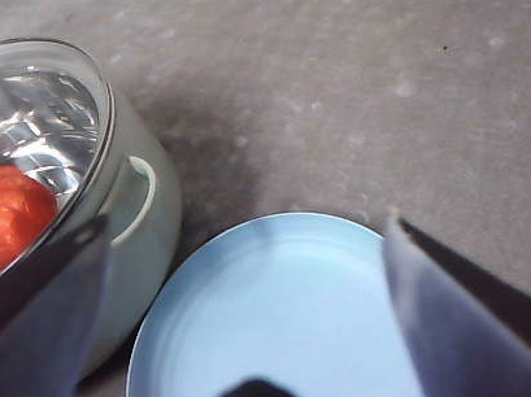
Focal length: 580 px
(1) Say whether the lid at (37, 101) is left of the gripper. (Y/N)
Solution: Y
(2) I need to point straight at the blue plate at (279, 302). How much left/right, how much up/down? [inches]
Solution: Right by 0.9 inches / down by 7.5 inches
(3) how far in front of the tool tip is the blue plate, along the approach
[inches]
Solution: 8.3 inches
(4) How far must you still advance to be level with the lid at (37, 101)? [inches]
Solution: 13.0 inches
